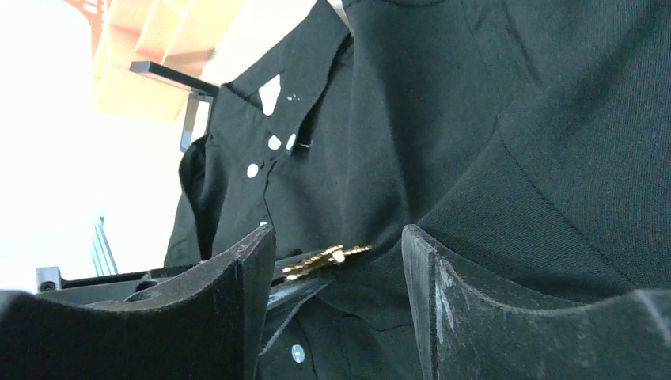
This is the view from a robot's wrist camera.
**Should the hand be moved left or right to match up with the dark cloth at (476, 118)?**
right

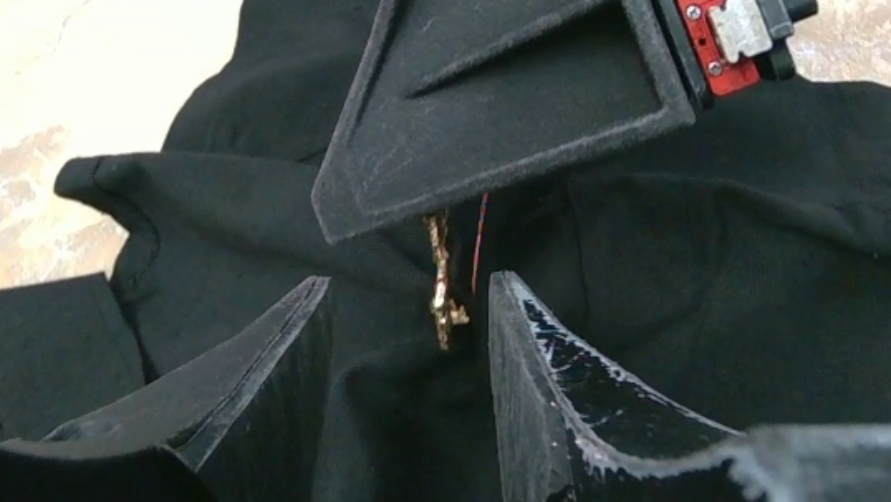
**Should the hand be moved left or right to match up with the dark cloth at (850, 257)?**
right

